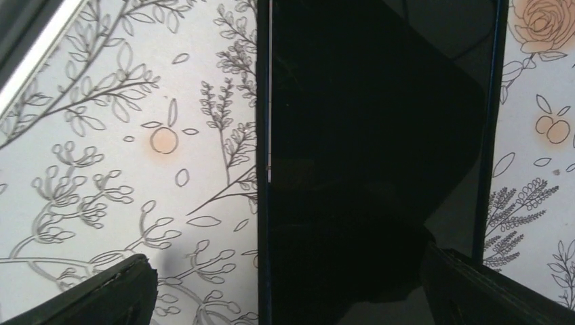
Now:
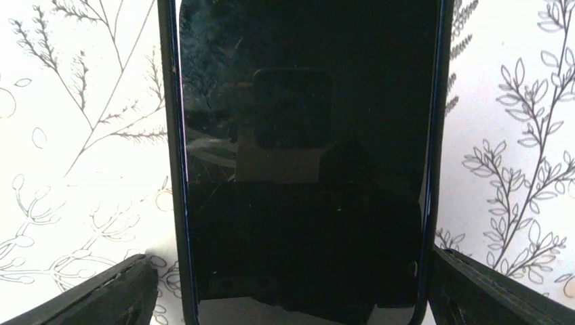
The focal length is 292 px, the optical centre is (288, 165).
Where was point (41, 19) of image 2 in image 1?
[227, 90]
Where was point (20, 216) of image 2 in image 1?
[136, 234]
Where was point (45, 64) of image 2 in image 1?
[214, 124]
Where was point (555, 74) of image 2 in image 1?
out of view
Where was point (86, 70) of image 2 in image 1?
[244, 139]
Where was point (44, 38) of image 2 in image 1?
[223, 104]
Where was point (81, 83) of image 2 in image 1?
[235, 147]
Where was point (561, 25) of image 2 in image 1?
out of view
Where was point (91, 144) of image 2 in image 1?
[222, 196]
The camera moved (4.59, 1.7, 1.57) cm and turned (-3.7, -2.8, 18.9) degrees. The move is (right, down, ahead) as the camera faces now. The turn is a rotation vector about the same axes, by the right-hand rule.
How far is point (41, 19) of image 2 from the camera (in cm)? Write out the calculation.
In image 1: (227, 90)
Lens distortion: small
With the camera's turn undone = (227, 90) rotated by (3.7, 2.8, -18.9) degrees = (217, 93)
Shift in x = 217 − 41 = 176 px
Pixels from centre = 217 − 288 = -71 px
Depth = (focal length × move right − pixels from centre × move ahead) ÷ shift = (292 × 4.59 − (-71) × 1.57) ÷ 176 = (1340.28 − (-111.47)) ÷ 176 = 1451.75 ÷ 176 = 8.2 cm
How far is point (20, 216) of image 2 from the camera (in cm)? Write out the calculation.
In image 1: (136, 234)
Lens distortion: small
With the camera's turn undone = (136, 234) rotated by (3.7, 2.8, -18.9) degrees = (182, 255)
Shift in x = 182 − 20 = 162 px
Pixels from centre = 182 − 288 = -106 px
Depth = (focal length × move right − pixels from centre × move ahead) ÷ shift = (292 × 4.59 − (-106) × 1.57) ÷ 162 = (1340.28 − (-166.42)) ÷ 162 = 1506.7 ÷ 162 = 9.3 cm
